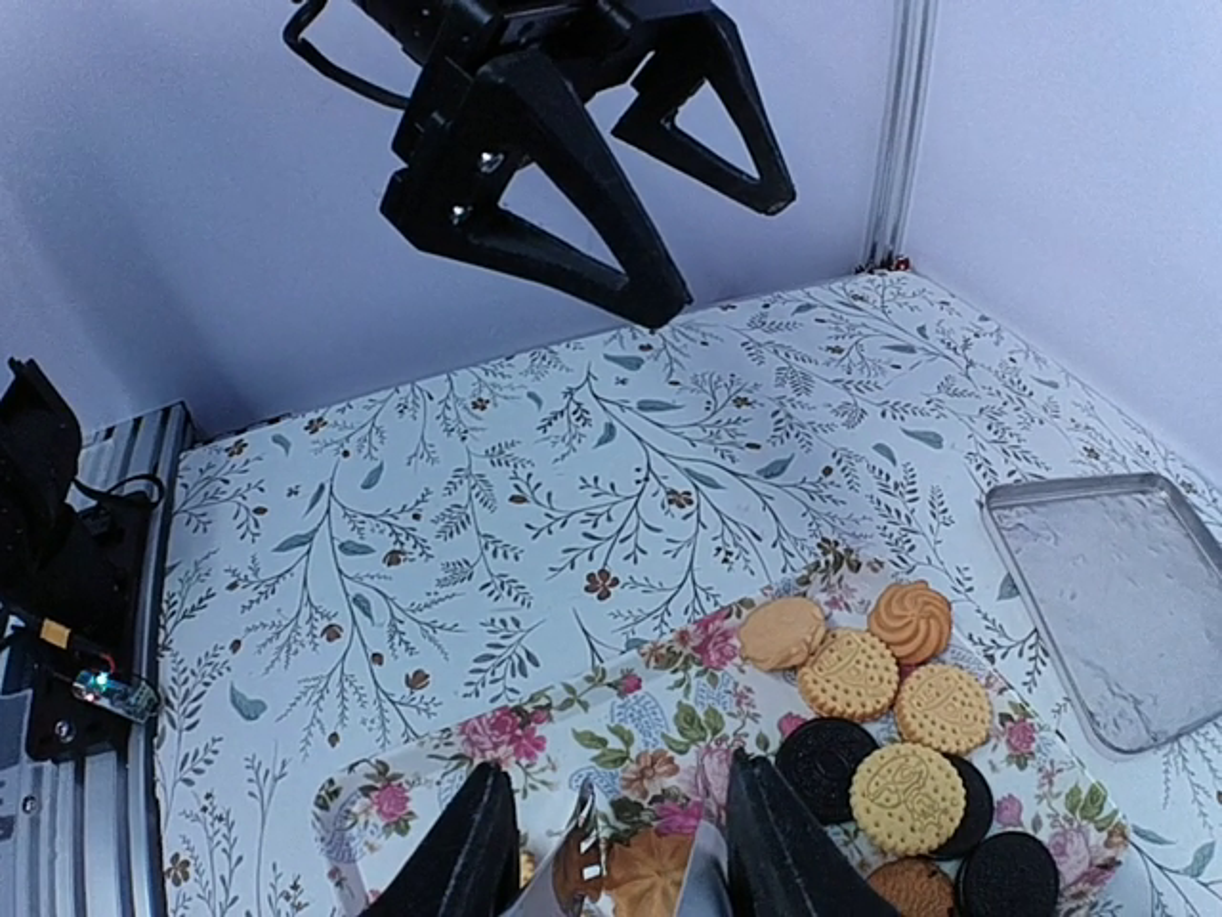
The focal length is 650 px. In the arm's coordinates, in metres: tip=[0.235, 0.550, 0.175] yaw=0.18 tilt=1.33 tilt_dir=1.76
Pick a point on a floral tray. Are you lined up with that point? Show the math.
Floral tray: at (652, 725)
Spot straight below the gripper: below the picture
Gap right in the picture ≈ 0.012 m
Gap up in the picture ≈ 0.092 m
Picture right, in the arm's axes = (cos(yaw), sin(yaw)) = (cos(0.18), sin(0.18)) = (0.984, 0.179)
Picture up, in the arm's axes = (-sin(yaw), cos(yaw)) = (-0.179, 0.984)
Move = gap right × picture right + gap up × picture up = 0.012 × (0.984, 0.179) + 0.092 × (-0.179, 0.984) = (-0.005, 0.093) m
New position = tip + move = (0.235, 0.550) + (-0.005, 0.093) = (0.230, 0.643) m
Distance to move = √((-0.005)² + 0.093²) = 0.093 m
Lined up (within 0.02 m)? 0.093 ≥ 0.02, so no
